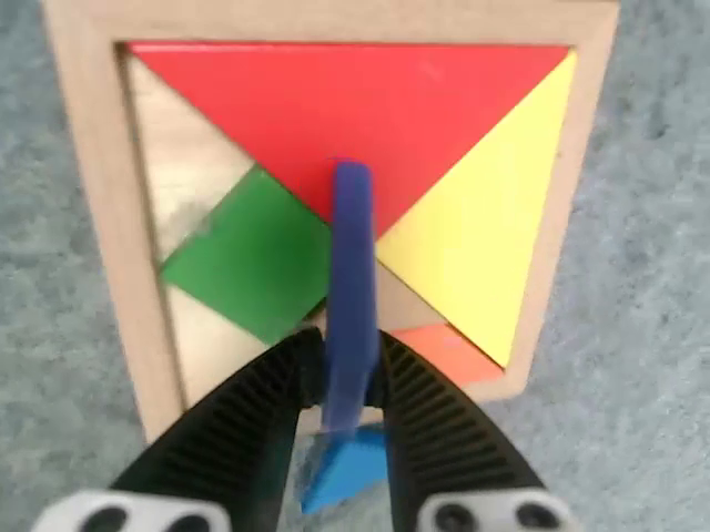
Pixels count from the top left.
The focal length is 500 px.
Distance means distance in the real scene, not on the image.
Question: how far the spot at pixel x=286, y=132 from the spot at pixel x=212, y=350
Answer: Around 6.6 centimetres

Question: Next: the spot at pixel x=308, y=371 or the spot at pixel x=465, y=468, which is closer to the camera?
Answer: The spot at pixel x=465, y=468

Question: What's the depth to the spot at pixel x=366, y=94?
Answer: Around 11.4 centimetres

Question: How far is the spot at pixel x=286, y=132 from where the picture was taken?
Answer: Around 11.3 centimetres

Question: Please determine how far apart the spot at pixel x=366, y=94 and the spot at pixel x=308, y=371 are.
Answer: Around 6.5 centimetres

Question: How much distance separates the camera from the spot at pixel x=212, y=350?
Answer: Around 14.0 centimetres

